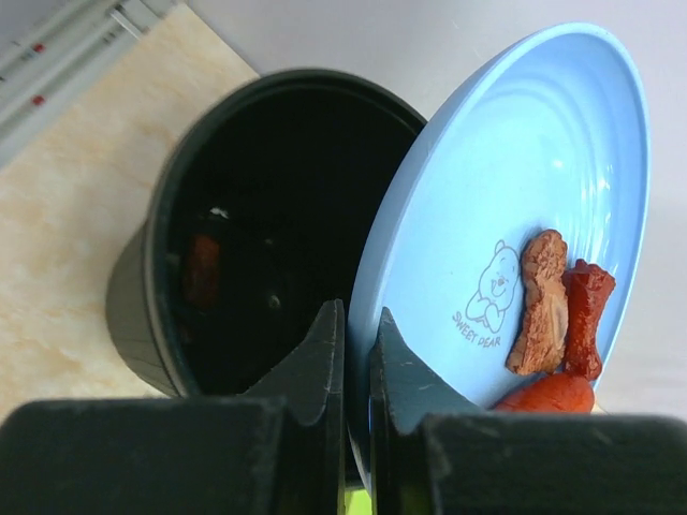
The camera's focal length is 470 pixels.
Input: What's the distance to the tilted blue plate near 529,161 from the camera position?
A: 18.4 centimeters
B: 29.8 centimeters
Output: A: 18.4 centimeters
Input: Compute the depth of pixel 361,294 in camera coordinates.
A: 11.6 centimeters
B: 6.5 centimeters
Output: A: 11.6 centimeters
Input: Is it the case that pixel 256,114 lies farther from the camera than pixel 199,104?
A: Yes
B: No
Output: B: No
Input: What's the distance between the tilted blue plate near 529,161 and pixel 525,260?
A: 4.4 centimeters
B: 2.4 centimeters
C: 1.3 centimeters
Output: A: 4.4 centimeters
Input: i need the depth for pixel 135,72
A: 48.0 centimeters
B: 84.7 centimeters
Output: A: 48.0 centimeters
